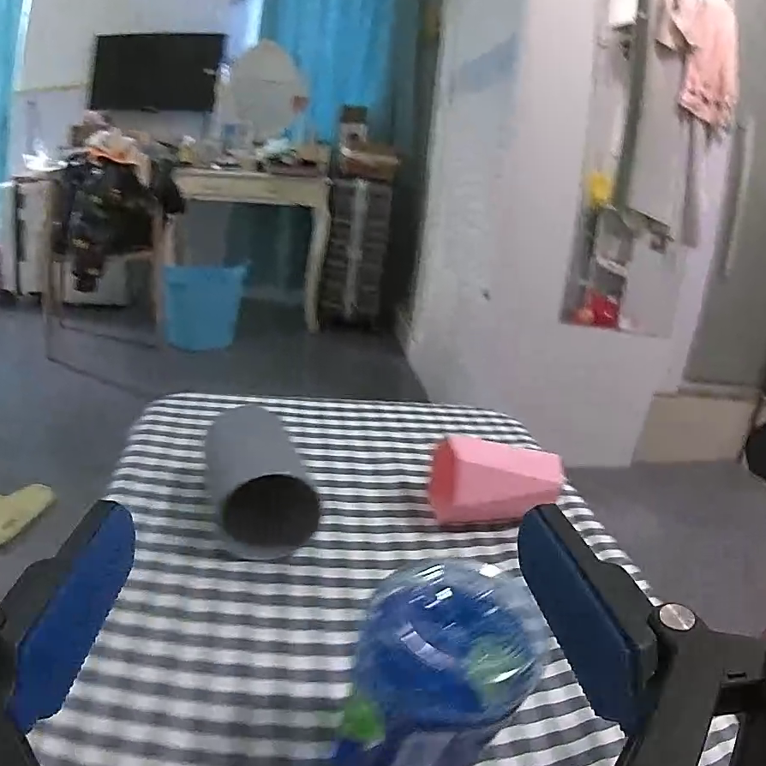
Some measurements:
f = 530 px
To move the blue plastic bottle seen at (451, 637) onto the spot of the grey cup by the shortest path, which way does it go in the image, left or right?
Left.
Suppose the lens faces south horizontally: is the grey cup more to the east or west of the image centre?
East.
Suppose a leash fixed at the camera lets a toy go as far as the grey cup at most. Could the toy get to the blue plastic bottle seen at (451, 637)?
Yes.
